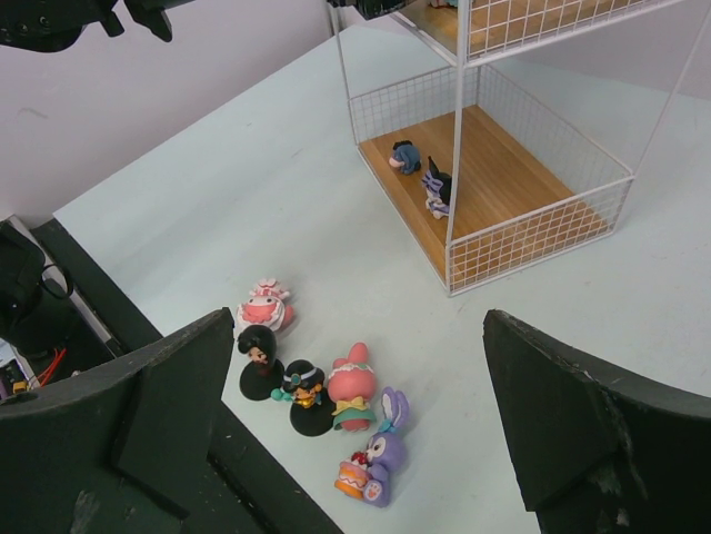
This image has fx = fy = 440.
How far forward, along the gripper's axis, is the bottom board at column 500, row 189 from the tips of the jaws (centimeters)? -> About 32.4 cm.
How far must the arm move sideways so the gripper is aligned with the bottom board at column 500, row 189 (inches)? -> Roughly 6.7 in to the right for the bottom board at column 500, row 189.
